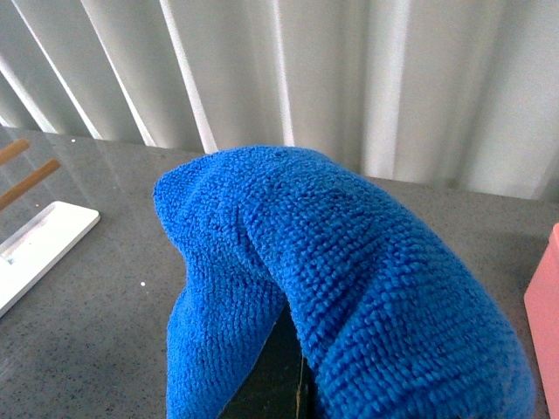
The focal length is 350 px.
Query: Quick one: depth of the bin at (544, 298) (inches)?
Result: It's about 12.6 inches away.
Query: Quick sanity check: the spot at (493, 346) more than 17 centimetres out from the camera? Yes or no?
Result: no
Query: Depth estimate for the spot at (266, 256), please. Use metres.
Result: 0.080 metres or so.
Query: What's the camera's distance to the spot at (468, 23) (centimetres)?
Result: Looks like 39.7 centimetres.
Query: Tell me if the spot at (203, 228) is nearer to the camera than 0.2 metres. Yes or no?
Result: yes
